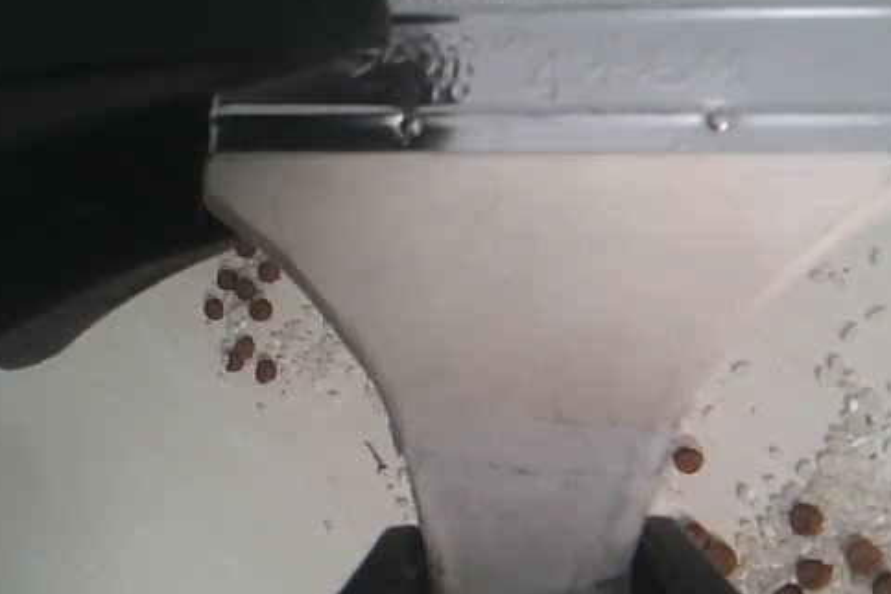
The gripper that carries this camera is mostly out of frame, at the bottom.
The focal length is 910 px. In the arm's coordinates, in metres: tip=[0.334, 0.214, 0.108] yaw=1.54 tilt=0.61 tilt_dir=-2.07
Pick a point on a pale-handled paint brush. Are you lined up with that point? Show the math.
Pale-handled paint brush: pixel (556, 301)
Going straight down, the gripper lands at: (782, 436)
Error right in the picture ≈ 0.014 m (measured in the arm's xy plane; from this camera angle, the point appears left of the landing spot)
Error up in the picture ≈ 0.039 m
Picture right, in the arm's axes = (cos(yaw), sin(yaw)) = (cos(1.54), sin(1.54)) = (0.031, 1.000)
Picture up, in the arm's axes = (-sin(yaw), cos(yaw)) = (-1.000, 0.031)
Move = error right · picture right + error up · picture up = 0.014 · (0.031, 1.000) + 0.039 · (-1.000, 0.031) = (-0.039, 0.015) m
New position = tip + move = (0.334, 0.214) + (-0.039, 0.015) = (0.295, 0.229) m
Distance to move = √((-0.039)² + 0.015²) = 0.042 m
Lined up (within 0.02 m)? 0.042 ≥ 0.02, so no
